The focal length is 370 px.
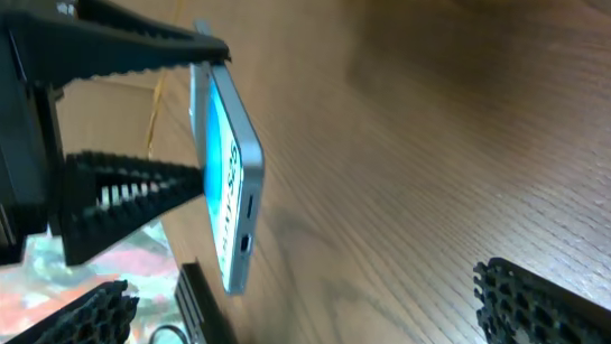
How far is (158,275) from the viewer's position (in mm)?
973

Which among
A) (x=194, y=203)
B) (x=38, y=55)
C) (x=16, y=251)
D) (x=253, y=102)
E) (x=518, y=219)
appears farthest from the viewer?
(x=194, y=203)

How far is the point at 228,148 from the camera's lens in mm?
123

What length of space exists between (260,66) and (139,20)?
25.0cm

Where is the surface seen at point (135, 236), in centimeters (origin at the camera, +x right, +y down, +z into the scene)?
(-42.0, 16.0, 87.7)

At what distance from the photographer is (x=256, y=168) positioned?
0.107 m

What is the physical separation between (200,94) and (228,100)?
0.188 ft

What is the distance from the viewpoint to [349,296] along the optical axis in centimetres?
26.5

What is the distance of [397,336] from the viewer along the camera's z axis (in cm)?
23.0

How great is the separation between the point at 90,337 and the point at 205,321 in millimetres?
380

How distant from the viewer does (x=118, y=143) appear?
2.381 ft

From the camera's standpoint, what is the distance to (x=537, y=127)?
0.174 metres

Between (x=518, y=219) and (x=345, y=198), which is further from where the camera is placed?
(x=345, y=198)

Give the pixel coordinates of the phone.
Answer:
(229, 182)

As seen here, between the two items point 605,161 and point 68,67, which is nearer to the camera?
point 68,67

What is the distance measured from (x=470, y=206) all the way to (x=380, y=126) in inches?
3.21

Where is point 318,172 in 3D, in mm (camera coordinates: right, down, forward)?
(11, 0, 302)

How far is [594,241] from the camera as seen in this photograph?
0.155 metres
